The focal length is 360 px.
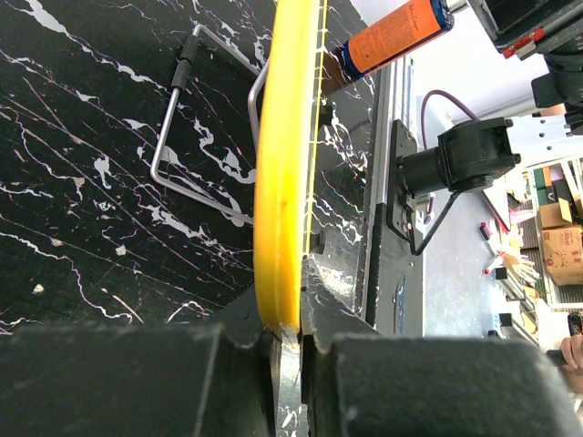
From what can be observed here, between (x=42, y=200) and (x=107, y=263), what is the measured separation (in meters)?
0.051

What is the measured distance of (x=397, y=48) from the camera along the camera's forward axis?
0.459 meters

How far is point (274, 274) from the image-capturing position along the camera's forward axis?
0.202 ft

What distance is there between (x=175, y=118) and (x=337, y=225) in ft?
0.695

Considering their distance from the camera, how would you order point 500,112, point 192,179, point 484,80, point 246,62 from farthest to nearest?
1. point 500,112
2. point 484,80
3. point 246,62
4. point 192,179

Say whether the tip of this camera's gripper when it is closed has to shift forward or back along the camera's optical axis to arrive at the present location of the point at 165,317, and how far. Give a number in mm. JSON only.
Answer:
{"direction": "forward", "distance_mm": 90}

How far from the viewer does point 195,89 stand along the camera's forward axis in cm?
29.7

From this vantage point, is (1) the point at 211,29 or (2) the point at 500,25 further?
(1) the point at 211,29

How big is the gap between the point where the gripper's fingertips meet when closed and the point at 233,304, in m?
0.057

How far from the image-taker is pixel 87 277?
0.210 meters

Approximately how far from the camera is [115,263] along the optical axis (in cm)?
22.3

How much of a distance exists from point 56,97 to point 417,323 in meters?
0.476

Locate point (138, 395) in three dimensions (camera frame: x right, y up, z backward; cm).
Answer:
(-1.5, -1.6, -3.3)

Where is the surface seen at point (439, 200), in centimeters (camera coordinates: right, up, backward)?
(27.0, 3.9, -65.1)

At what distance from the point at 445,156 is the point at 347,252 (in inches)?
7.93

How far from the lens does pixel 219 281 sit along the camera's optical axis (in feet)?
0.910

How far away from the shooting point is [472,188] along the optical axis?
1.512 feet

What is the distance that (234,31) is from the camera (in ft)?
1.135

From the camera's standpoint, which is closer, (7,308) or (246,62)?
(7,308)

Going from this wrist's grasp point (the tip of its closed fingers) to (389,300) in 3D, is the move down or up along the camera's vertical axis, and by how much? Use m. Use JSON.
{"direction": "down", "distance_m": 0.082}

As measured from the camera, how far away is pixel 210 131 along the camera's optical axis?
30.0 centimetres

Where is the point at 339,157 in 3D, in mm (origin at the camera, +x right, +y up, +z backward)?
(57, 80, -439)

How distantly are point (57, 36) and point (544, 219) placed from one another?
3834 millimetres

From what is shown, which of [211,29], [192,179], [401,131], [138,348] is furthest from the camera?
[401,131]

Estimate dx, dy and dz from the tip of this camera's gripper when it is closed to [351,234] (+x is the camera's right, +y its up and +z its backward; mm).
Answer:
(72, 4, -276)

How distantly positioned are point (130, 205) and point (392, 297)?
344 mm

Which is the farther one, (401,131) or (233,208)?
(401,131)
